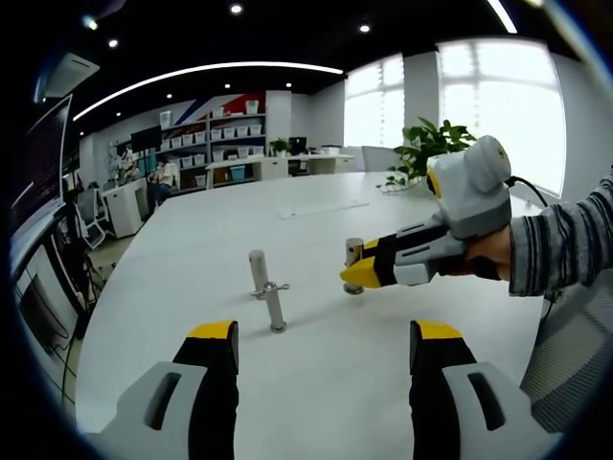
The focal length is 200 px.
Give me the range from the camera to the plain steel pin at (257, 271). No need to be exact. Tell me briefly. Maybe 235 mm.
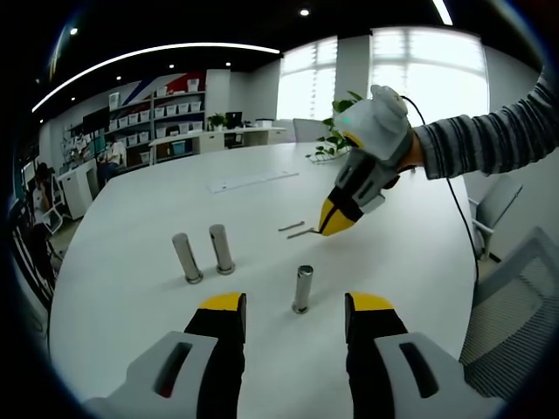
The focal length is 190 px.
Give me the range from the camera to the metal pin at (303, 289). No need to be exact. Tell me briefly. Maybe 161 mm.
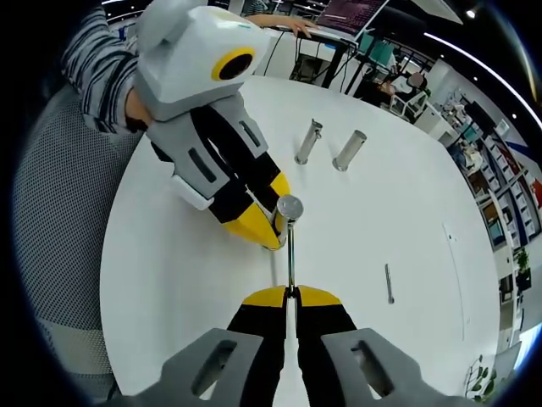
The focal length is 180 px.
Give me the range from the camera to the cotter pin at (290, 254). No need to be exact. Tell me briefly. Maybe 131 mm.
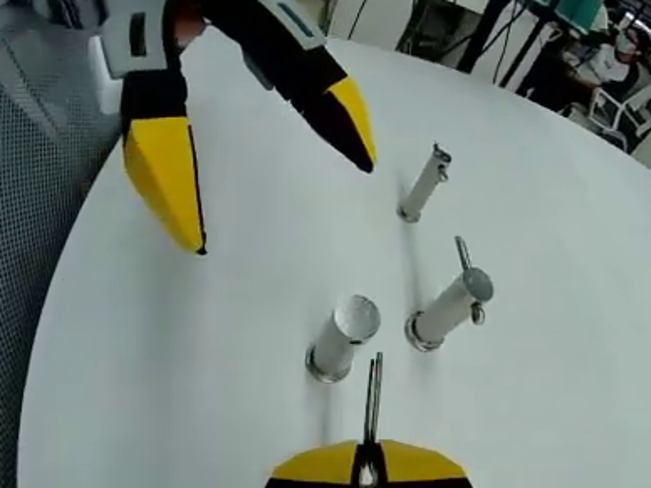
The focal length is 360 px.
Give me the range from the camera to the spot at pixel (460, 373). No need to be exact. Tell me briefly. Maybe 199 mm.
